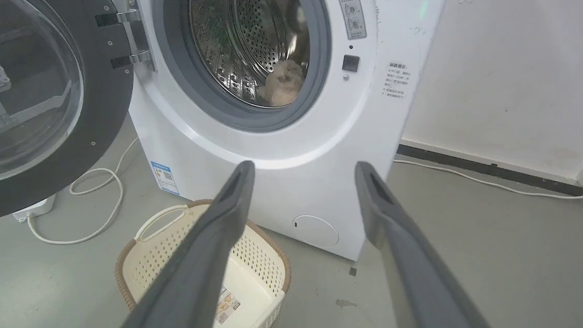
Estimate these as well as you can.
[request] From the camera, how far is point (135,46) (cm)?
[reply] approximately 48.3 centimeters
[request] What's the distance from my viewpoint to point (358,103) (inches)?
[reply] approximately 15.4 inches
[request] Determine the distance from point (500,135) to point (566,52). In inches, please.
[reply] approximately 11.3 inches
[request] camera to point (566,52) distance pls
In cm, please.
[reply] approximately 61.7 centimeters
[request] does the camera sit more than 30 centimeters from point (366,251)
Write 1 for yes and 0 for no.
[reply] 1
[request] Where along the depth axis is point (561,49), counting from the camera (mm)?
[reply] approximately 617 millimeters
